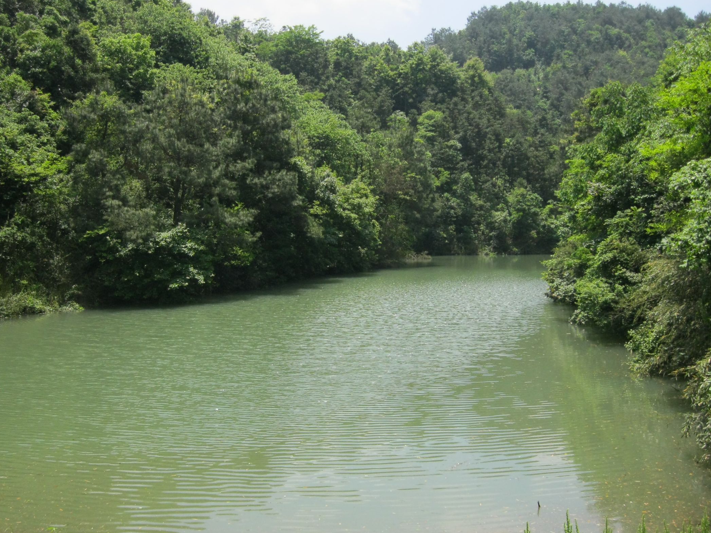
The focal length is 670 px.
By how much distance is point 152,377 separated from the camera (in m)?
14.9

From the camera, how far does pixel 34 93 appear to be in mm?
30798

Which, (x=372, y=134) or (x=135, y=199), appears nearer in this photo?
(x=135, y=199)

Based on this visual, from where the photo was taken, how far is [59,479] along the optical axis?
8637mm

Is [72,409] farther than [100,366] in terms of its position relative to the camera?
No

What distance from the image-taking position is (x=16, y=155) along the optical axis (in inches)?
1010

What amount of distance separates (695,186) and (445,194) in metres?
53.9

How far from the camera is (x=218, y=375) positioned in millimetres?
15069

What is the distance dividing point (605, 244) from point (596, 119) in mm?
13535

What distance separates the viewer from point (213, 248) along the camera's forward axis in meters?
31.3

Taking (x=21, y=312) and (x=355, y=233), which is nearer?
(x=21, y=312)

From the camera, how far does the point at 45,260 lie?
27.3 m

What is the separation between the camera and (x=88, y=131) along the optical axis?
30.0 metres

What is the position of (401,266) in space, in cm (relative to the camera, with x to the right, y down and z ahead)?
(349, 0, 5125)

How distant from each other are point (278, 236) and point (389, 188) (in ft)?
60.5

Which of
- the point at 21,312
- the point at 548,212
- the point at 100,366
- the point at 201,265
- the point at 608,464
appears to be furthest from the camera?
the point at 548,212

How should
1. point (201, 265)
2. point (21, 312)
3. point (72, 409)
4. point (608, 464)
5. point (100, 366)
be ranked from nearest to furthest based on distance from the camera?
point (608, 464) → point (72, 409) → point (100, 366) → point (21, 312) → point (201, 265)

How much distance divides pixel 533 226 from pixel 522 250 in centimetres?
249

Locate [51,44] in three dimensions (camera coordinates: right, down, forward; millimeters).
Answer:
(-15264, -11159, 33616)

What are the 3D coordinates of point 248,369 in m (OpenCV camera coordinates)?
(-2.52, 2.43, 15.73)

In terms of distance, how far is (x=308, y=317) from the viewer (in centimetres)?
2445

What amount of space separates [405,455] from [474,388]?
432 centimetres

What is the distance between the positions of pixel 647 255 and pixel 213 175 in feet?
63.0
